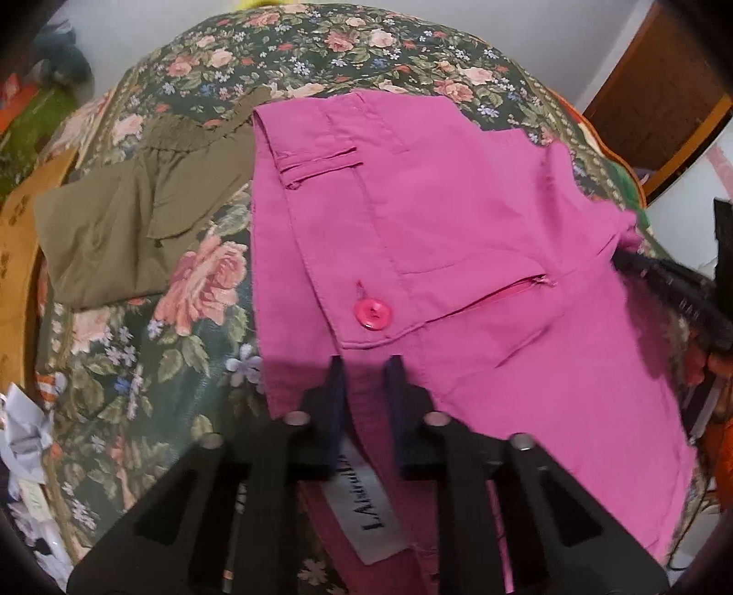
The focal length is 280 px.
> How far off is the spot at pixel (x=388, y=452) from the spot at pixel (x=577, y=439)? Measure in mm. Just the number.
109
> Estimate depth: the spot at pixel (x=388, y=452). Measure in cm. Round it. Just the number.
10
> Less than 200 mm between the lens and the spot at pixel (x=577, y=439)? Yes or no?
yes
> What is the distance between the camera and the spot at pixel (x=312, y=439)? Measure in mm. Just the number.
71
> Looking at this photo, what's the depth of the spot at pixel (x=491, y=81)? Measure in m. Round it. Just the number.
0.30
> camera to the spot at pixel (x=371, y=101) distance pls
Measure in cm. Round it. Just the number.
17
